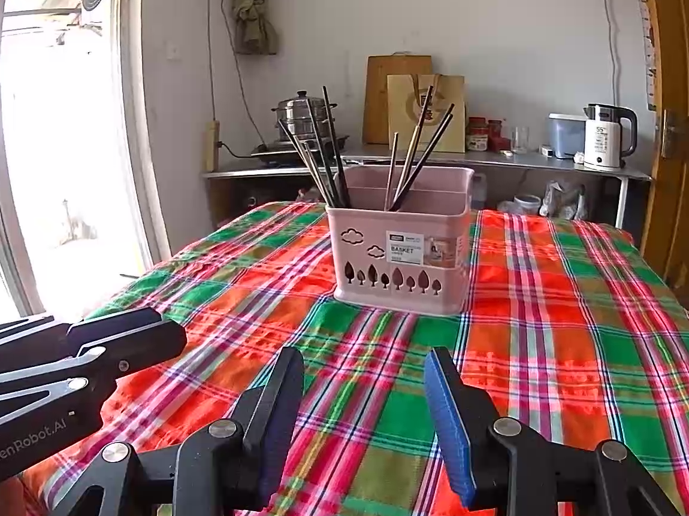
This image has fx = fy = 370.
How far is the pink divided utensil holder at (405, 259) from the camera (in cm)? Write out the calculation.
True span ≈ 14.4 cm
Opposite edges: (331, 236), (468, 242)
Span in the image = √((468 − 331)² + (242 − 236)²) = 137 px
Distance = focal length × true span / span in the image = 370 × 14.4 / 137 = 38.9 cm
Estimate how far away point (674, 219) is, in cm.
104.0
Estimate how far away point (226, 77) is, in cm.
153.0
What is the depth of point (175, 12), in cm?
114.6
